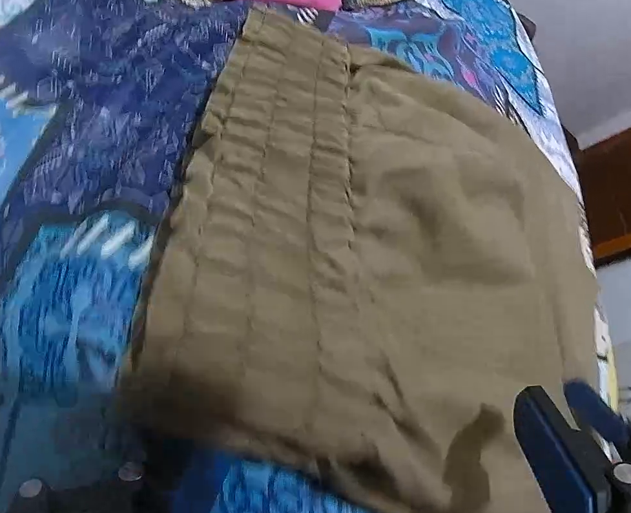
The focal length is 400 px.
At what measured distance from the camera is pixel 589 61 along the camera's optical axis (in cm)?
147.1

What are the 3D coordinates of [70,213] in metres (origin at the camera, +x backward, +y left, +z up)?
(-0.129, 0.094, 0.018)

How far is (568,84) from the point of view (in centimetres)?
166.2

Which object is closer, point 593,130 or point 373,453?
point 373,453

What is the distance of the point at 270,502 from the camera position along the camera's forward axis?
0.09 metres

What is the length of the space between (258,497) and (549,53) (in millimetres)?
2103

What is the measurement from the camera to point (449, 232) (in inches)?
6.24

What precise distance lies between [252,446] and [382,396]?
0.04 m

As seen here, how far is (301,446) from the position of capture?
0.10 metres

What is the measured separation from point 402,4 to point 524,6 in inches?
60.68

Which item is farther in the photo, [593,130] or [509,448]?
[593,130]

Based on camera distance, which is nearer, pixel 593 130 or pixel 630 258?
pixel 630 258

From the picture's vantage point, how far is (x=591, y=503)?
0.179 feet

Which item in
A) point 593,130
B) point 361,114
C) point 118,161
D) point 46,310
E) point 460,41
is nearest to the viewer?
point 46,310

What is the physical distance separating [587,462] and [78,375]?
13.3 cm

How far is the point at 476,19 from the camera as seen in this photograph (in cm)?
44.9

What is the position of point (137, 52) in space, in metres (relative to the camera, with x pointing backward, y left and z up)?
(-0.192, 0.107, 0.118)

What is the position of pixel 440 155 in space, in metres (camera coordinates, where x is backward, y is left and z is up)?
(-0.174, -0.057, 0.048)

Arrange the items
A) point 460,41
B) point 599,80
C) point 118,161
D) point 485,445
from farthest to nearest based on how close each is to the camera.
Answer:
1. point 599,80
2. point 460,41
3. point 118,161
4. point 485,445

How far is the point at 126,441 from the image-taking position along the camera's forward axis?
0.09 metres

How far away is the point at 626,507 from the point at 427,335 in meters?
0.09

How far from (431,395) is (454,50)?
293 mm

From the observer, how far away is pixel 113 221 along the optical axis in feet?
0.40
